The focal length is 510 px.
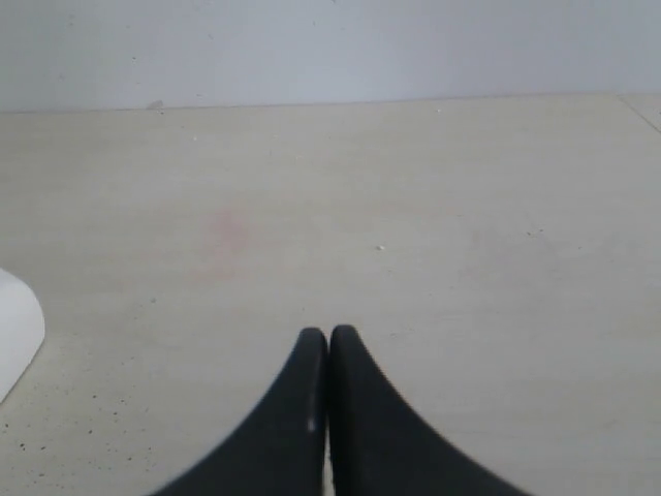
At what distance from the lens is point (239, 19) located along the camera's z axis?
605 millimetres

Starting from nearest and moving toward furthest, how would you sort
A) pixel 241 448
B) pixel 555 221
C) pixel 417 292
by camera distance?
pixel 241 448
pixel 417 292
pixel 555 221

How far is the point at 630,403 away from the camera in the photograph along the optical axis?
11.89 inches

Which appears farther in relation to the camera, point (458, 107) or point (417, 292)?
point (458, 107)

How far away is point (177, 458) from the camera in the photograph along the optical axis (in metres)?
0.285

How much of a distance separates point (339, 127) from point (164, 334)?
0.350 m

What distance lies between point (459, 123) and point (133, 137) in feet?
1.284

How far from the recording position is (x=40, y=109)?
0.678 meters

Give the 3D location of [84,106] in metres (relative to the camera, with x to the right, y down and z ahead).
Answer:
(-0.323, -0.158, 0.677)

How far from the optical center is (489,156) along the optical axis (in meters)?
0.548

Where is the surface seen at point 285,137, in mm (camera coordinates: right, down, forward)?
(-51, -105, 601)

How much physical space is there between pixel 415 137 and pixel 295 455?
54.8 cm

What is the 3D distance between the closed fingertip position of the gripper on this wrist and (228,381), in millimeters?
224

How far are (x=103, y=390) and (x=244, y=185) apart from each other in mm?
249

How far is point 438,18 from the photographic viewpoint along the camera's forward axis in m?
0.604

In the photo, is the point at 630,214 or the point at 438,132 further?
the point at 438,132

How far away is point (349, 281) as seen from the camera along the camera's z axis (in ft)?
1.299

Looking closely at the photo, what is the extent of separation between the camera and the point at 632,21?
608 mm

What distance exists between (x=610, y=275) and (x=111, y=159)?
504 millimetres

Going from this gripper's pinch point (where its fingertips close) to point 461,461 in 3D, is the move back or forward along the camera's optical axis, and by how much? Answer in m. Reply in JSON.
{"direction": "back", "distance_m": 0.053}

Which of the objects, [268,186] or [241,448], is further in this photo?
[268,186]

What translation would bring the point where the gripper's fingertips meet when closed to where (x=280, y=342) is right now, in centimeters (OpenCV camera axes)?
(-3.3, 4.7, 22.8)

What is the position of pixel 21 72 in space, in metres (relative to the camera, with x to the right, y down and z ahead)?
(-0.387, -0.193, 0.646)

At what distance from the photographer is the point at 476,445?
0.284 metres

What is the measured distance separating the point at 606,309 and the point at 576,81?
0.401m

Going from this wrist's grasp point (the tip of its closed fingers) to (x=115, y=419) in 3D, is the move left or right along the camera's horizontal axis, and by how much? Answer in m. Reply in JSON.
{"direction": "left", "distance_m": 0.127}

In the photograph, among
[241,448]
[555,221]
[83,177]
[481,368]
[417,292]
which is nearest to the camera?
[241,448]
